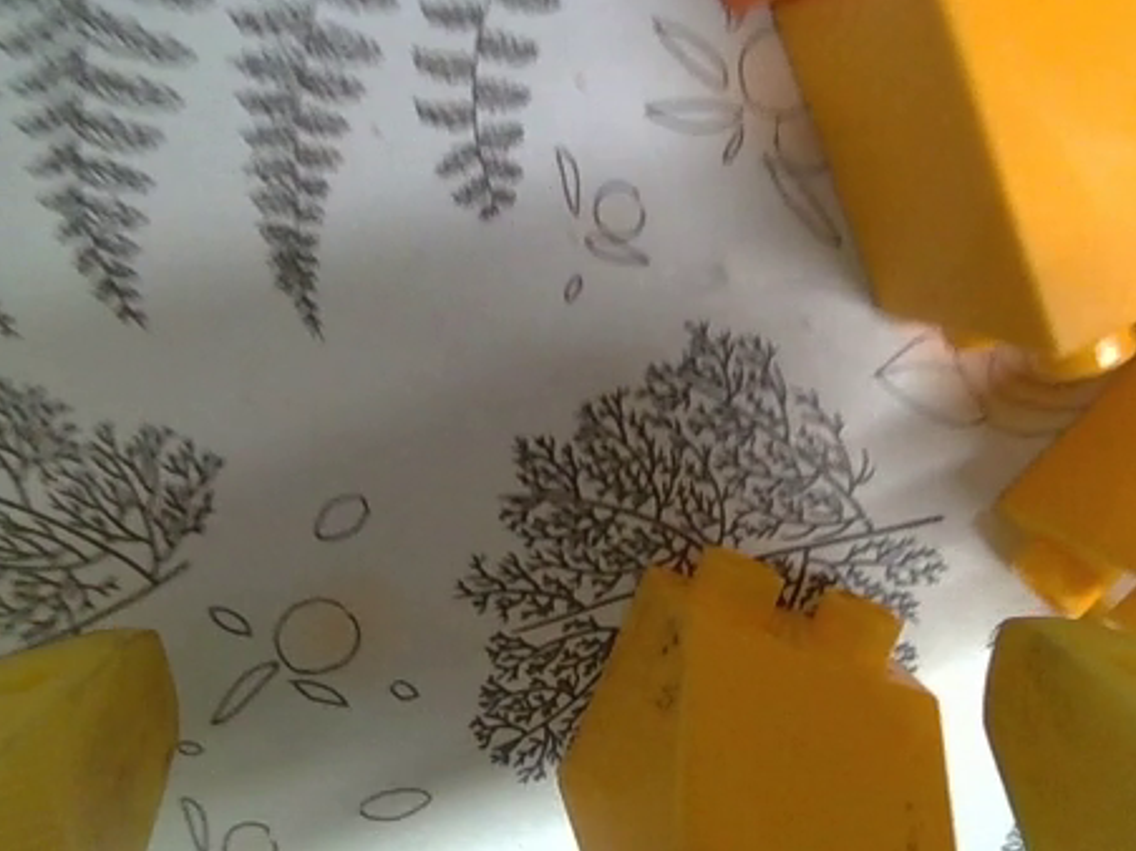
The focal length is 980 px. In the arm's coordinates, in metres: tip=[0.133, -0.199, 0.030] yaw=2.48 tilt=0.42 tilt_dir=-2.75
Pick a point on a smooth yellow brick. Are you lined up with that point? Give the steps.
Smooth yellow brick: pixel (754, 764)
Spot straight below the gripper: (541, 593)
Offset right in the picture ~ 0.015 m
Offset up in the picture ~ -0.008 m
Picture right, in the arm's axes = (cos(yaw), sin(yaw)) = (cos(2.48), sin(2.48)) = (-0.789, 0.614)
Picture up, in the arm's axes = (-sin(yaw), cos(yaw)) = (-0.614, -0.789)
Move = offset right * picture right + offset up * picture up = 0.015 * (-0.789, 0.614) + (-0.008) * (-0.614, -0.789) = (-0.007, 0.016) m
Goal = tip + move = (0.133, -0.199) + (-0.007, 0.016) = (0.126, -0.183) m
Distance to move = sqrt((-0.007)**2 + 0.016**2) = 0.017 m
Lined up (within 0.02 m)? 0.017 < 0.02, so yes
